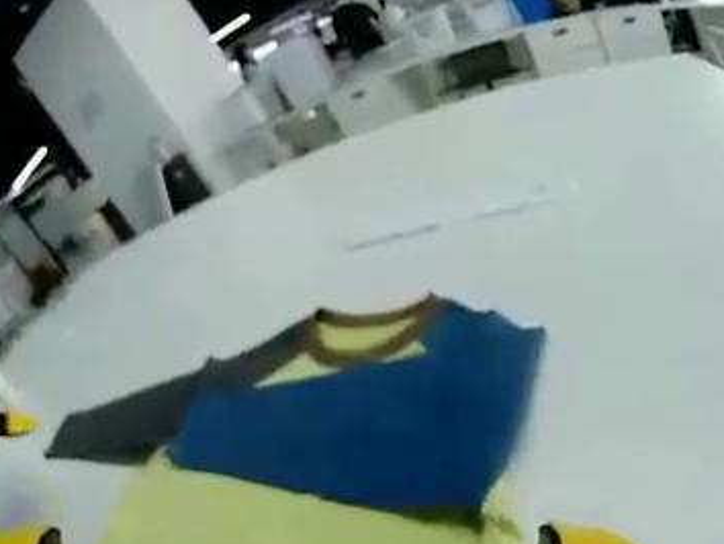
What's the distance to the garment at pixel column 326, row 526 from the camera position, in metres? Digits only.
0.240
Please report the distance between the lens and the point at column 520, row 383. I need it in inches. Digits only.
10.6
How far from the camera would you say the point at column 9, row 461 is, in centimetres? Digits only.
52.5
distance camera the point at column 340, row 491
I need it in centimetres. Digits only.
25.8
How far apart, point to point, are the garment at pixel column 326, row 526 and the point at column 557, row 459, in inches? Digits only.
5.9
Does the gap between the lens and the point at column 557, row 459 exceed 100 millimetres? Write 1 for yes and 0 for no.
1
